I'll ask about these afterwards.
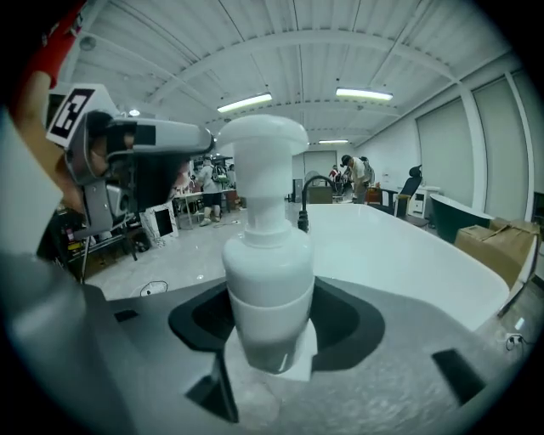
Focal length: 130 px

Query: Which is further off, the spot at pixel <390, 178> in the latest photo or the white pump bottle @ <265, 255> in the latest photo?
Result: the spot at pixel <390, 178> in the latest photo
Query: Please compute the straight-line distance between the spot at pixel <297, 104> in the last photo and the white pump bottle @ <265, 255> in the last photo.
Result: about 3.92 m
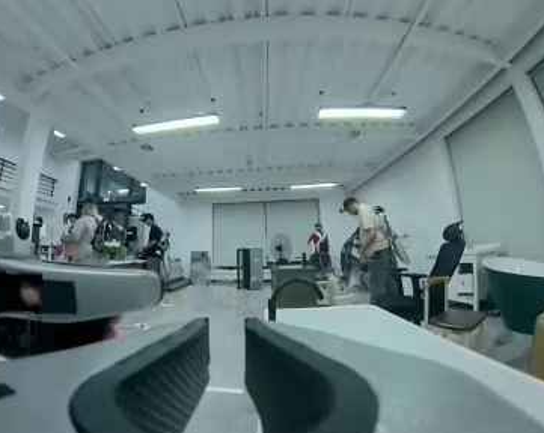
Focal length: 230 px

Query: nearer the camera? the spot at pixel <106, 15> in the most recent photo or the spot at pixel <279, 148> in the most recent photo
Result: the spot at pixel <106, 15> in the most recent photo
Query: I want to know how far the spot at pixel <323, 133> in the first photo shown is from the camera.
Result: about 4.43 m
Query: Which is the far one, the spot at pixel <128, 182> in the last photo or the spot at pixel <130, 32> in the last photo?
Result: the spot at pixel <128, 182> in the last photo
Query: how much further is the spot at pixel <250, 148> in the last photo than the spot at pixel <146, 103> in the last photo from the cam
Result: about 1.57 m
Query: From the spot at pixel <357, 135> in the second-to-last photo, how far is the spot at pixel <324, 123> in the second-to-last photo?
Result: about 1.38 m
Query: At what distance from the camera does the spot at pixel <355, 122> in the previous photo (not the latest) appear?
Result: about 3.39 m
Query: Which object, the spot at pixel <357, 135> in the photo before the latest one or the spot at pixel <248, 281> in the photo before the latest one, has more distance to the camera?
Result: the spot at pixel <357, 135> in the photo before the latest one
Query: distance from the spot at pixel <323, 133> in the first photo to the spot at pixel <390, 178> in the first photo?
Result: about 2.96 m
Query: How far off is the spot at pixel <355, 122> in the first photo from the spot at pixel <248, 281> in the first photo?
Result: about 5.37 m
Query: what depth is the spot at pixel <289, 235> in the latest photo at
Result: about 5.15 m
